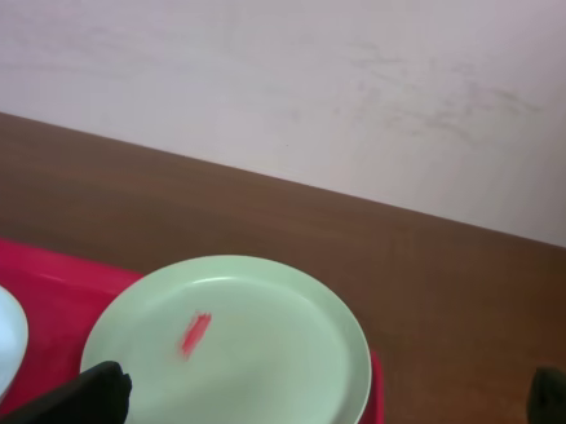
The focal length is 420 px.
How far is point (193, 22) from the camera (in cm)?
53.4
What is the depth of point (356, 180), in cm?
62.4
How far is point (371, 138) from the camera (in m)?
0.592
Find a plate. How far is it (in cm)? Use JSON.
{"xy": [233, 338], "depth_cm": 31.3}
